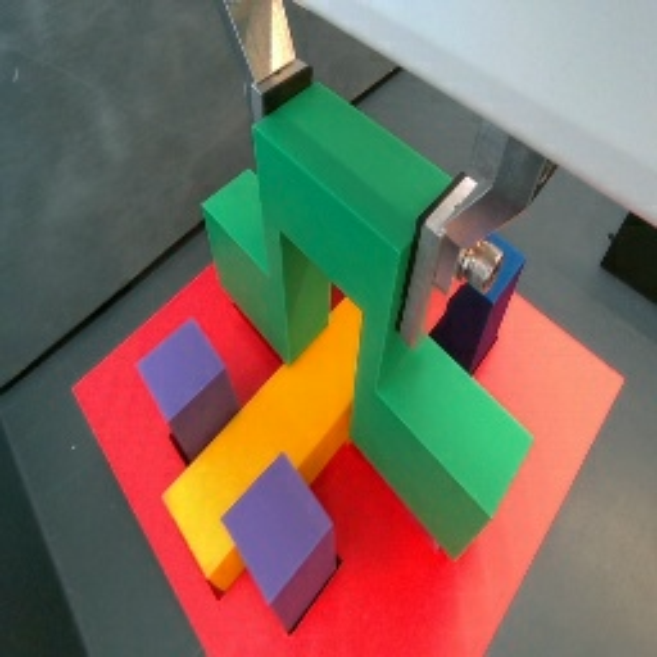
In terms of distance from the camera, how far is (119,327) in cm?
32.9

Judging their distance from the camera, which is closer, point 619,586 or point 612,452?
point 619,586

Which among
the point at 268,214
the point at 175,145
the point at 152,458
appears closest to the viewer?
the point at 268,214

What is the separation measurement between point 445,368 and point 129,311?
27.3 cm

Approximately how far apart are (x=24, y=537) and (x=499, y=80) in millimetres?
301

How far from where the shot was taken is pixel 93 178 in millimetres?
326

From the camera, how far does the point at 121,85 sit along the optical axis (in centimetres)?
33.2

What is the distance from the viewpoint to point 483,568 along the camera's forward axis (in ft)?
0.610

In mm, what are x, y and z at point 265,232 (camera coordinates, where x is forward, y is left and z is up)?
(169, 23, 31)

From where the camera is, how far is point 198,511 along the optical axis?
177 mm

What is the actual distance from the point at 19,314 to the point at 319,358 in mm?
251

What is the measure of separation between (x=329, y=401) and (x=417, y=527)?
63 millimetres

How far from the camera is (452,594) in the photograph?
182 mm

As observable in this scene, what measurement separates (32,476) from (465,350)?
11.47 inches

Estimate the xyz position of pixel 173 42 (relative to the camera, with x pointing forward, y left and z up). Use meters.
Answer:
(0.350, 0.129, 0.190)

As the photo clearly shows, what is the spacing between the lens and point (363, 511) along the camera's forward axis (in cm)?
20.1

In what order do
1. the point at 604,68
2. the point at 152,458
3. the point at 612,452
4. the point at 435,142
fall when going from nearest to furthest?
the point at 604,68
the point at 152,458
the point at 612,452
the point at 435,142

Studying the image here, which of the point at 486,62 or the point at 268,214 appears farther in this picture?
the point at 268,214

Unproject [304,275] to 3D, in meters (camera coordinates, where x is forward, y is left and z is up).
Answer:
(0.186, 0.008, 0.019)

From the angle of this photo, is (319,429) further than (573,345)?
No

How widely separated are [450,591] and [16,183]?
0.358 metres

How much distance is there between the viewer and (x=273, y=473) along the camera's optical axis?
0.503 ft

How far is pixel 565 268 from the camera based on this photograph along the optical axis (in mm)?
331
